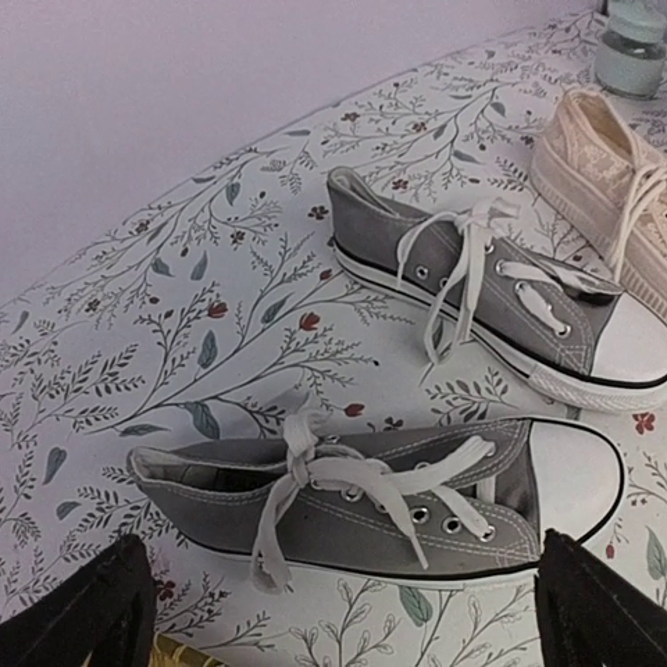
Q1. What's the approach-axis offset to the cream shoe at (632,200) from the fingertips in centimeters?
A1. It's 21.6 centimetres.

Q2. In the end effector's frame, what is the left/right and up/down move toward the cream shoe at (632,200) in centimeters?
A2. 19.1 centimetres to the right and 4.8 centimetres up should do it.

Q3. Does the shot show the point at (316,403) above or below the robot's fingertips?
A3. In the shot, the point at (316,403) is above the robot's fingertips.

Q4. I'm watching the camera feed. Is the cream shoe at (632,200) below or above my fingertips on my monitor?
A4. The cream shoe at (632,200) appears above the fingertips in the photo.

